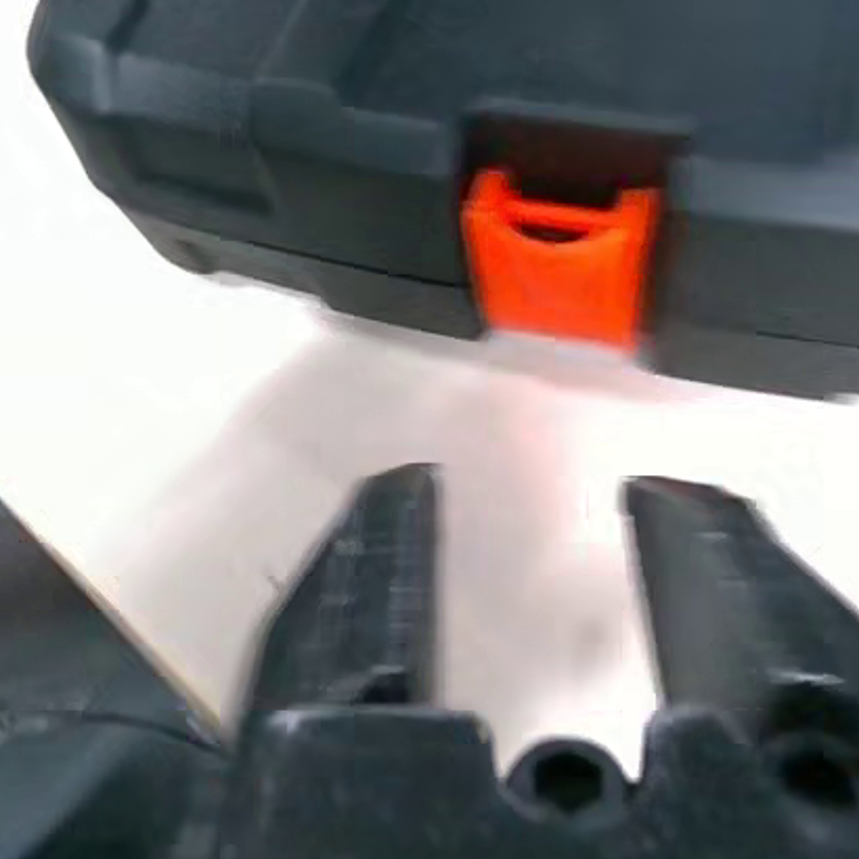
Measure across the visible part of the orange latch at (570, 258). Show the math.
True span ≈ 2.8 cm
Edges: (468, 243), (644, 270)
Span in pixels = √((644 − 468)² + (270 − 243)²) = 178 px
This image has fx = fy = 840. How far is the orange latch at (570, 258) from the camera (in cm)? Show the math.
Distance from the camera = focal length × true span ÷ span in pixels = 840 × 2.8 ÷ 178 = 13.2 cm
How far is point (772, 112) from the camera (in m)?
0.120
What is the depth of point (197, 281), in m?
0.198
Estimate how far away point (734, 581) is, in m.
0.079
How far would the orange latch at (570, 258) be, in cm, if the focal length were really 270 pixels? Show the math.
Distance from the camera = focal length × true span ÷ span in pixels = 270 × 2.8 ÷ 178 = 4.2 cm
